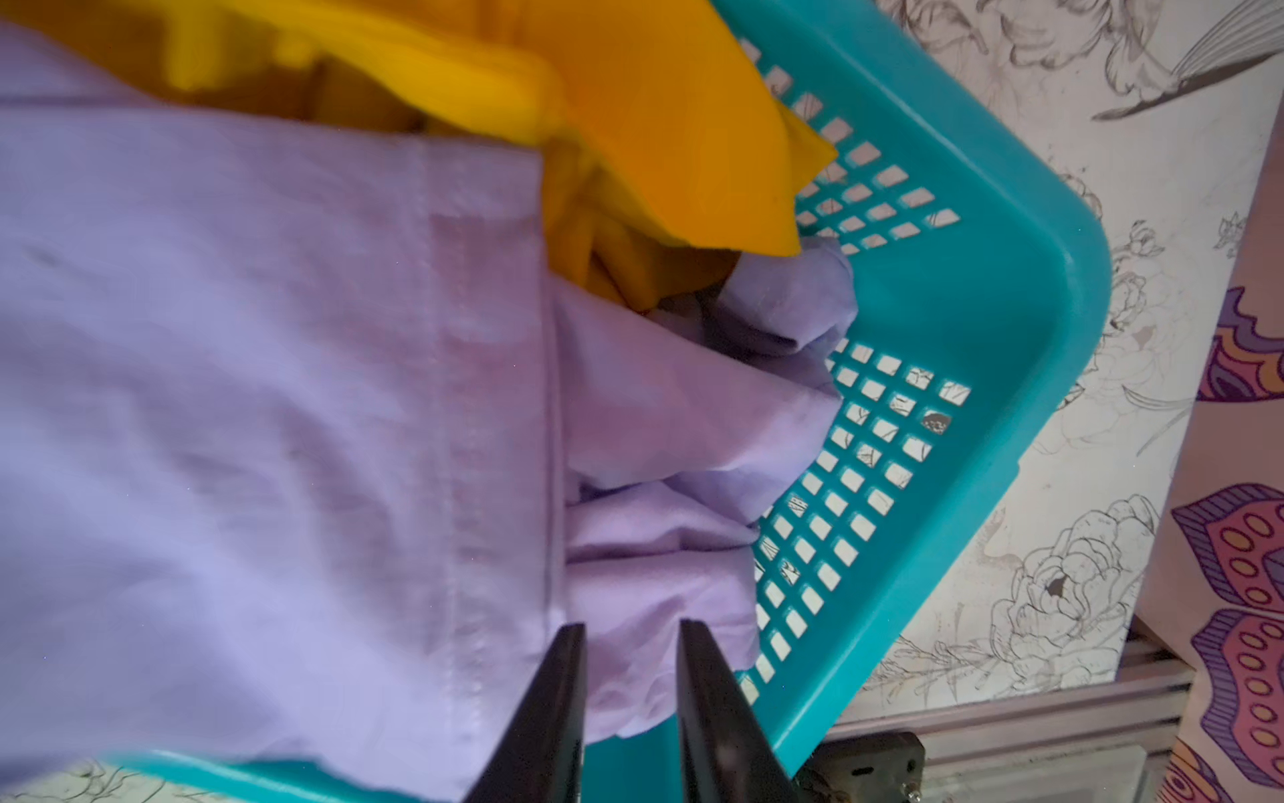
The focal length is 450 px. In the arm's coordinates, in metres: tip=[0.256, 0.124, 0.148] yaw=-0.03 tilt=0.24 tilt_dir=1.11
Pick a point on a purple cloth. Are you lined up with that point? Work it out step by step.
Purple cloth: at (358, 456)
Where the gripper would land: (621, 550)
Offset right in the image ~ -0.056 m
Offset up in the image ~ 0.037 m
Image right, in the arm's axes = (cos(yaw), sin(yaw)) = (cos(-0.03), sin(-0.03)) = (1.000, -0.030)
Image up, in the arm's axes = (-sin(yaw), cos(yaw)) = (0.030, 1.000)
Move = offset right * image right + offset up * image up = -0.056 * (1.000, -0.030) + 0.037 * (0.030, 1.000) = (-0.055, 0.039) m
New position = tip + move = (0.256, 0.124) + (-0.055, 0.039) = (0.201, 0.163) m
Length of the move = sqrt((-0.055)**2 + 0.039**2) = 0.067 m
Lined up (within 0.02 m)? 0.067 >= 0.02, so no
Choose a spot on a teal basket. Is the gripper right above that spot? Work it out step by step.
Teal basket: at (978, 252)
Where the gripper would land: (621, 550)
Offset right in the image ~ 0.112 m
Offset up in the image ~ 0.078 m
Image right, in the arm's axes = (cos(yaw), sin(yaw)) = (cos(-0.03), sin(-0.03)) = (1.000, -0.030)
Image up, in the arm's axes = (-sin(yaw), cos(yaw)) = (0.030, 1.000)
Move = offset right * image right + offset up * image up = 0.112 * (1.000, -0.030) + 0.078 * (0.030, 1.000) = (0.114, 0.075) m
New position = tip + move = (0.256, 0.124) + (0.114, 0.075) = (0.370, 0.199) m
Length of the move = sqrt(0.114**2 + 0.075**2) = 0.136 m
Lined up (within 0.02 m)? 0.136 >= 0.02, so no
